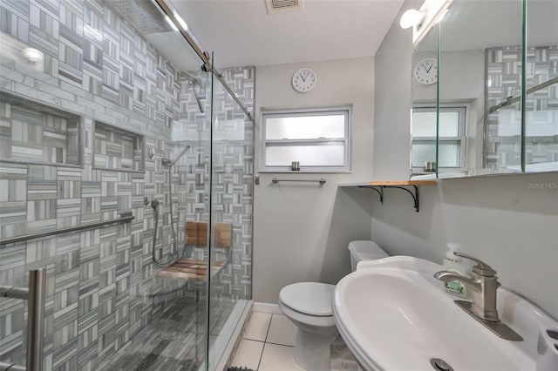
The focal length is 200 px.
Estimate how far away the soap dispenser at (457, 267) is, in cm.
76.6
